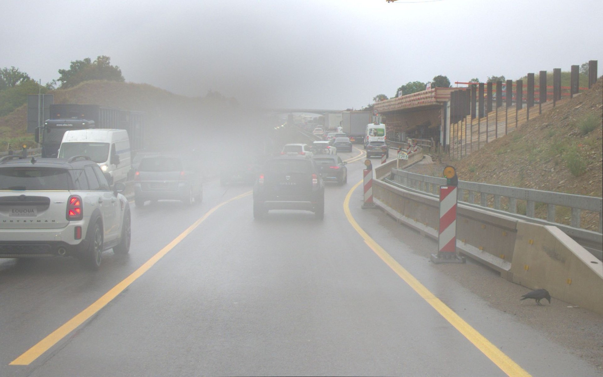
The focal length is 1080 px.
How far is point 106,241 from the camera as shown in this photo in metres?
14.1

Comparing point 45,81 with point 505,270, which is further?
point 505,270

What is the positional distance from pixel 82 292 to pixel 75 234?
2.52ft

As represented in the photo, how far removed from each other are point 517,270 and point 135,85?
5.55 m

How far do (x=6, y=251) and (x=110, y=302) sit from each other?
275 centimetres

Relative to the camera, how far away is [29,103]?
14146mm

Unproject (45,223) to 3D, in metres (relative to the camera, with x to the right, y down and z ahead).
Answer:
(-3.28, 0.50, 13.93)

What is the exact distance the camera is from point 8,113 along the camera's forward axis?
547 inches

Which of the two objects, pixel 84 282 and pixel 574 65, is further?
pixel 574 65

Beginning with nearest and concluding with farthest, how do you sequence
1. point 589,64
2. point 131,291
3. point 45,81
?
1. point 131,291
2. point 45,81
3. point 589,64

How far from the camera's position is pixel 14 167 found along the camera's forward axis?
1396 cm

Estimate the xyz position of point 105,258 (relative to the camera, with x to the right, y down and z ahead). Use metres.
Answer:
(-2.54, 0.96, 14.06)

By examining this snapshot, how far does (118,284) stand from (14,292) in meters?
1.34

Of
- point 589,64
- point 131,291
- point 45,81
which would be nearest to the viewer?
point 131,291

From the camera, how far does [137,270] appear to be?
14.5 m

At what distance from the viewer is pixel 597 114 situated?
3511 centimetres

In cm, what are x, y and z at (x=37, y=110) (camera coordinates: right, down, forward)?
(-338, -95, 1390)

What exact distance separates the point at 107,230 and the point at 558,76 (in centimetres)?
715

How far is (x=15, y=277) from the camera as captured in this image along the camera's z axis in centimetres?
1394

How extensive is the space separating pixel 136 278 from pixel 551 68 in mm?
6962

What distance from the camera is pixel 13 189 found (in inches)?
547

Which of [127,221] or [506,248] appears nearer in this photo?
[127,221]

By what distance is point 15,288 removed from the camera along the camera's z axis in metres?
13.8
